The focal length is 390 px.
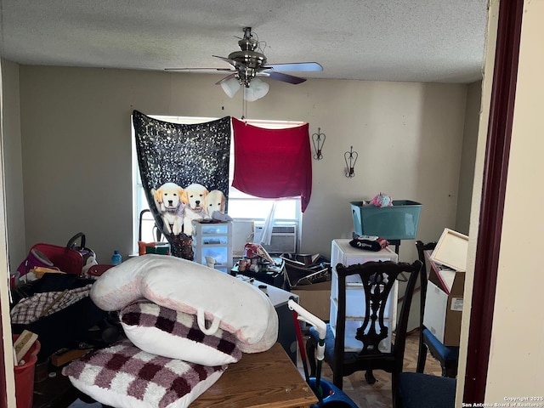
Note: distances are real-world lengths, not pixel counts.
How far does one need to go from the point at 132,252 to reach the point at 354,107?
258cm

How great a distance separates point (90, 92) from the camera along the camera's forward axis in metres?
3.55

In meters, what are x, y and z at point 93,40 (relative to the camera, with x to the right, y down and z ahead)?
(-1.19, -1.10, 2.63)

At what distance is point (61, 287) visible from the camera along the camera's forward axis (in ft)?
5.00

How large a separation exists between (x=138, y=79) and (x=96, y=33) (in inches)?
44.0

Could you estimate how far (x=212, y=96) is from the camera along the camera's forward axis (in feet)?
12.1

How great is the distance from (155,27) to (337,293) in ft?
6.21

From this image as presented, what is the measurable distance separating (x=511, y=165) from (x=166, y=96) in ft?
11.0

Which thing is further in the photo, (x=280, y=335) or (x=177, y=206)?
(x=177, y=206)

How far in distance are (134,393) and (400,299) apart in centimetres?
341

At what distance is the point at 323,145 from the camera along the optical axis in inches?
151

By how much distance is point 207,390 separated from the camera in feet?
3.71

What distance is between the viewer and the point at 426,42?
2.53m

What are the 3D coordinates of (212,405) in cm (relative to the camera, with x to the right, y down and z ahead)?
(-16, 55, 107)

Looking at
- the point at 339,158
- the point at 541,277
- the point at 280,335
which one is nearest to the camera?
the point at 541,277

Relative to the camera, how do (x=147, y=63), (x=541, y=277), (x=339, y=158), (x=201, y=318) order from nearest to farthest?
(x=541, y=277) → (x=201, y=318) → (x=147, y=63) → (x=339, y=158)

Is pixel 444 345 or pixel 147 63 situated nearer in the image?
pixel 444 345

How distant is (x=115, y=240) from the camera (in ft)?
12.3

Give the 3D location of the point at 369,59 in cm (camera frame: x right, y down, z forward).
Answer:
(75, -111, 302)

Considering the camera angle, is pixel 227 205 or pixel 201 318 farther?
pixel 227 205

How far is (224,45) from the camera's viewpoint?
8.92ft

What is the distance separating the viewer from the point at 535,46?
0.72 metres

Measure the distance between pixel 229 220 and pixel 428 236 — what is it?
83.3 inches
